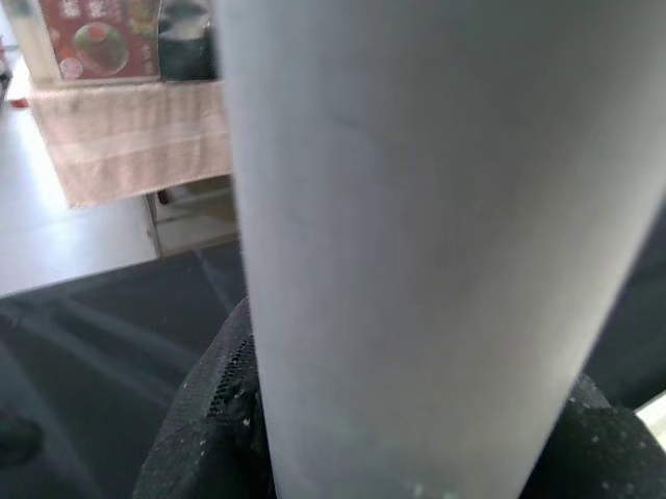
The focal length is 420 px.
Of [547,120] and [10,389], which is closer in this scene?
[547,120]

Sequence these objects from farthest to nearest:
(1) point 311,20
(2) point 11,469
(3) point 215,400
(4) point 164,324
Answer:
(4) point 164,324 > (2) point 11,469 > (3) point 215,400 > (1) point 311,20

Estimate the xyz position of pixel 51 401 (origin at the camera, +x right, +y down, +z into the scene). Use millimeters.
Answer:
(-161, 89, 238)

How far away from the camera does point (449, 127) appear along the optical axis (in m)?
0.037

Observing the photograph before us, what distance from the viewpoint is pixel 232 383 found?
64 mm

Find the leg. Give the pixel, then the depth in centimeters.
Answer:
[437, 250], 4.2 centimeters

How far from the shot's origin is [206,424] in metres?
0.060

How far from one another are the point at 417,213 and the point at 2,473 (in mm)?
260

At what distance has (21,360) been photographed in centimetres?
26.1

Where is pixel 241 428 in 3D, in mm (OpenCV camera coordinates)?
(-13, 27, 61)

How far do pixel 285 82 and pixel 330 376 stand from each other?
0.113 feet

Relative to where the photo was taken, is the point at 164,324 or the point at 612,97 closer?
the point at 612,97

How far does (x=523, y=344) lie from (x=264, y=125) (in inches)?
1.52

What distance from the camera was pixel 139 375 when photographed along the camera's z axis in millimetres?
252

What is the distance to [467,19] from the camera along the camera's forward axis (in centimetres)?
3.5

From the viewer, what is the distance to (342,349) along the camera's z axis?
0.050m

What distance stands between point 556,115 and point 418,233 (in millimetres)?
16

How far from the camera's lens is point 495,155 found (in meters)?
0.038
